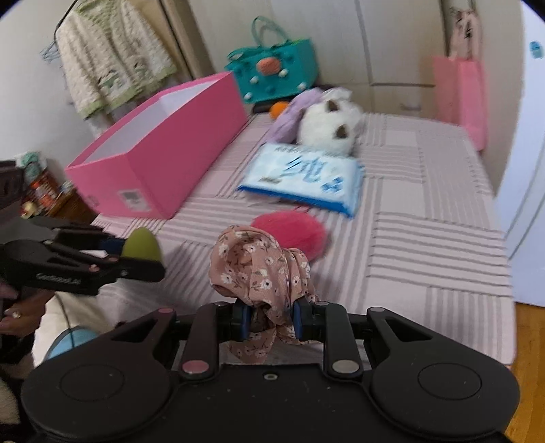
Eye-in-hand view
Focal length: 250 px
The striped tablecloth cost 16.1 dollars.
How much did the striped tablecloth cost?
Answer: 16.1 dollars
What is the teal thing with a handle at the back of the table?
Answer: A teal handbag or basket
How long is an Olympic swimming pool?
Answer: 50 metres
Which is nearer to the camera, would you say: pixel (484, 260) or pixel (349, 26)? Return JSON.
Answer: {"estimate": "pixel (484, 260)"}
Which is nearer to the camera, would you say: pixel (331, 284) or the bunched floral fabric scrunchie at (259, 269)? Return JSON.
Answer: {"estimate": "bunched floral fabric scrunchie at (259, 269)"}
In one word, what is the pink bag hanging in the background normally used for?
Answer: Carrying
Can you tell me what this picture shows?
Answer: A black gripper holds a bunched patterned cloth over a striped tablecloth with a pink box, a blue and white packet and other items on it, while another robot arm reaches in from the left.
